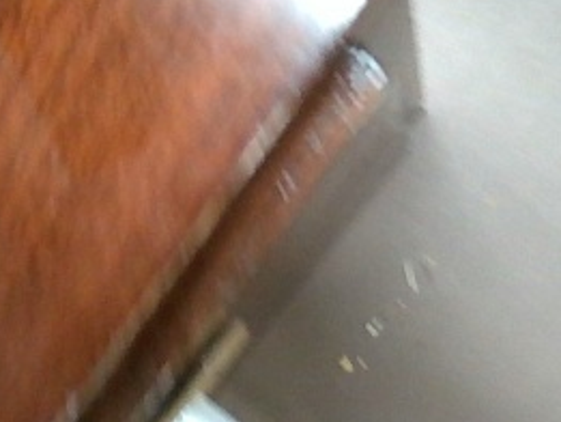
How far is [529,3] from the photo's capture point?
1.042 ft

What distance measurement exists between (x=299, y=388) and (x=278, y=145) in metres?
0.224

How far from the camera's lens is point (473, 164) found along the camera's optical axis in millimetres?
321

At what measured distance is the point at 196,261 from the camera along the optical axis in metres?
0.127

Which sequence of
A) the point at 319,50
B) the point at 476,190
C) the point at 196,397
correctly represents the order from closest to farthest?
the point at 319,50 < the point at 196,397 < the point at 476,190

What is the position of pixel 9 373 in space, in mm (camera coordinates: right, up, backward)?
(-43, -26, -128)

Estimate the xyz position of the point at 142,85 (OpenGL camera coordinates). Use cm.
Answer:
(-2.0, 1.8, -12.4)

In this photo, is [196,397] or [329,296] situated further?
[329,296]

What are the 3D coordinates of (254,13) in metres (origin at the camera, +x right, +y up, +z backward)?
(-0.004, 0.027, -0.121)

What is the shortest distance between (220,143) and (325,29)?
2.1cm

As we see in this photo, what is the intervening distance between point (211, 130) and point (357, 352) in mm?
221

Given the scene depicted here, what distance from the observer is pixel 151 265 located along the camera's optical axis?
0.407ft

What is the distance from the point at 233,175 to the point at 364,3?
1.15 inches

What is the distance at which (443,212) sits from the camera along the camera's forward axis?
32.3cm

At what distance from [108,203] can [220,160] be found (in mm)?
18

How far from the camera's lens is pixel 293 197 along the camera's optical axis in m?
0.131

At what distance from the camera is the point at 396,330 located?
32.7 centimetres

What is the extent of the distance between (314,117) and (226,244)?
23mm

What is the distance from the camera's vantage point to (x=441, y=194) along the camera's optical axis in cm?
32.3

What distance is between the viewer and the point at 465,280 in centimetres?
32.3

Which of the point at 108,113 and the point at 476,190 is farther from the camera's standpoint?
the point at 476,190

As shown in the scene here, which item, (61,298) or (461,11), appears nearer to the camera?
(61,298)

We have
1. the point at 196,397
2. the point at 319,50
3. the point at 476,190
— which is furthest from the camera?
the point at 476,190
